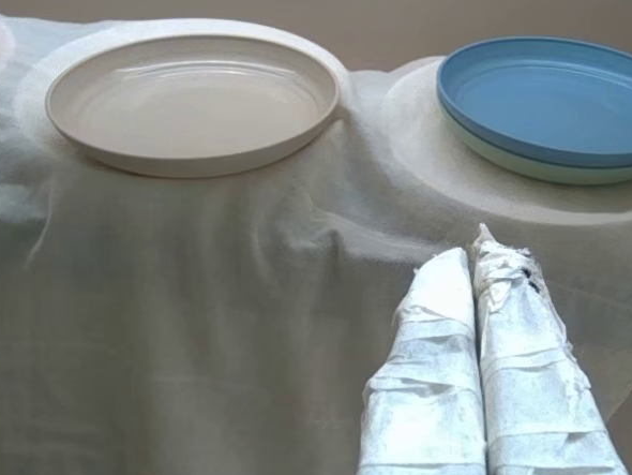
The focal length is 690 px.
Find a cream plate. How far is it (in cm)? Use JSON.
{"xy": [194, 100], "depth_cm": 50.0}
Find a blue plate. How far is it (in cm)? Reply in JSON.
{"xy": [567, 105], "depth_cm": 53.3}
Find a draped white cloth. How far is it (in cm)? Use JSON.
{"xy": [48, 344], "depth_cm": 46.3}
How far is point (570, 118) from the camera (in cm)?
51.9
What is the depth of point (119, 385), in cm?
47.6
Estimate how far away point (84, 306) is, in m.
0.45
